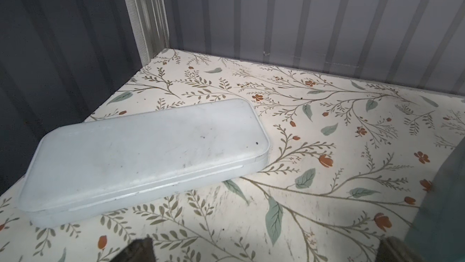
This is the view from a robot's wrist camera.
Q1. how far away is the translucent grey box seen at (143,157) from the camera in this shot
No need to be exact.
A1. Its depth is about 21 cm.

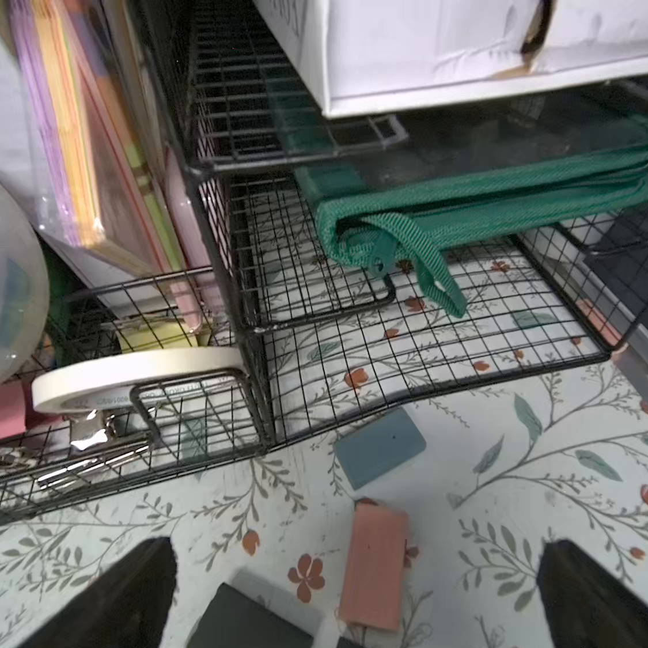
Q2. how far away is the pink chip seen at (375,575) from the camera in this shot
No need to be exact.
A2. Its depth is about 17 cm.

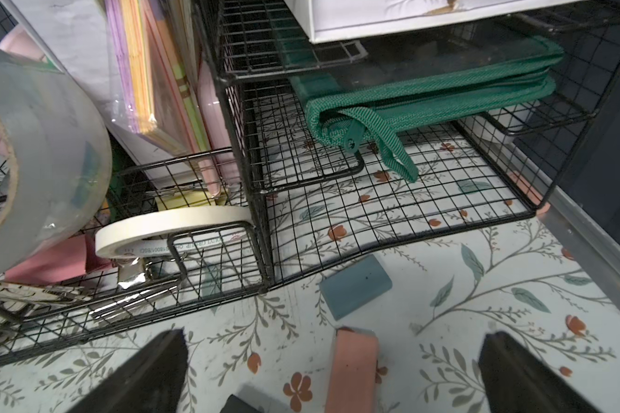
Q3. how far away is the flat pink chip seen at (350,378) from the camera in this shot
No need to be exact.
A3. Its depth is about 17 cm.

